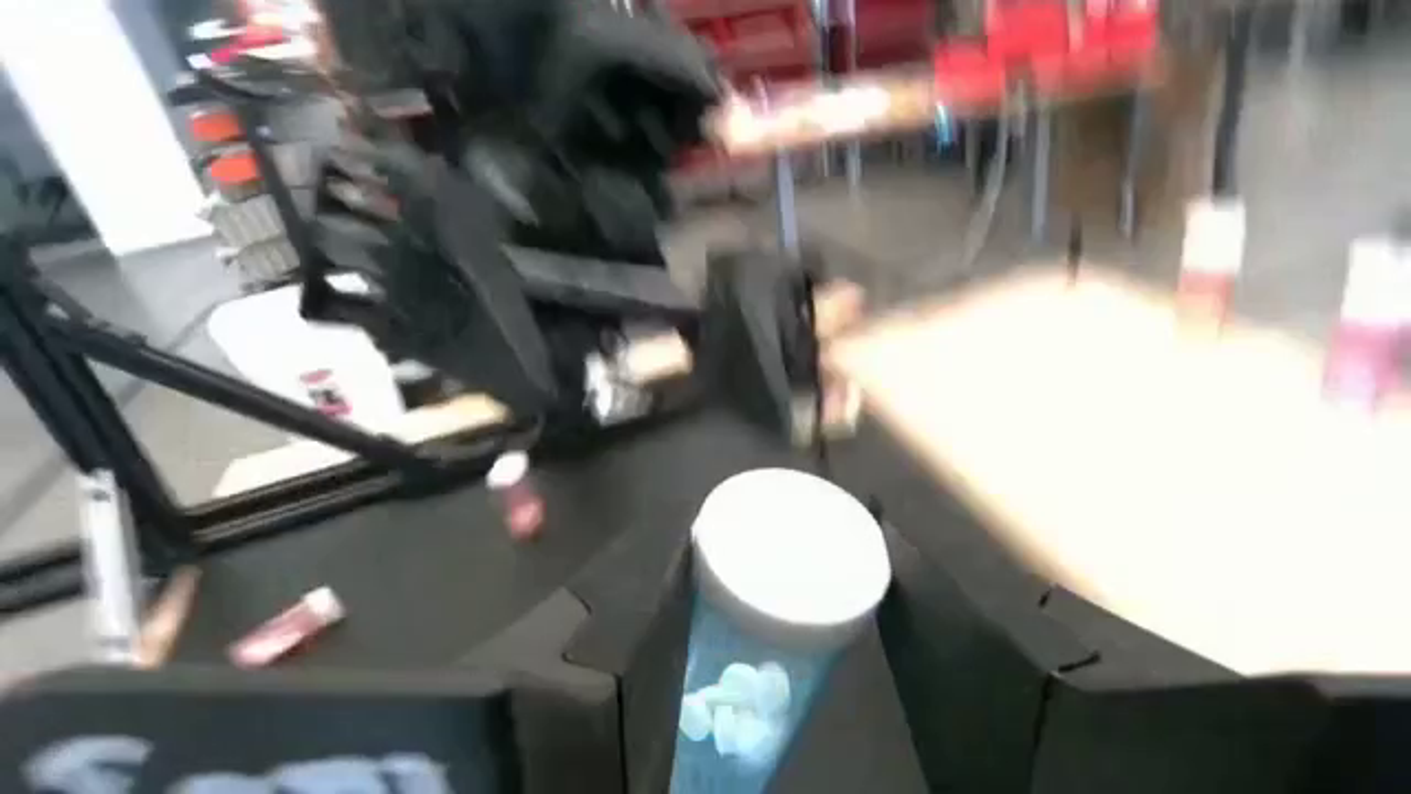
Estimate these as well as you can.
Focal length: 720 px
### Do you know how wide the white cap at (790, 548) is?
A. 2.6 cm
B. 1.3 cm
C. 0.6 cm
D. 5.4 cm
A

### How far do you reckon the white cap at (790, 548) is from the bottle at (512, 484)?
A. 18.4 cm
B. 11.3 cm
C. 49.5 cm
D. 30.2 cm
C

### Which of the white cap at (790, 548) and the bottle at (512, 484) is at the front, depth-wise?
A. the bottle
B. the white cap
B

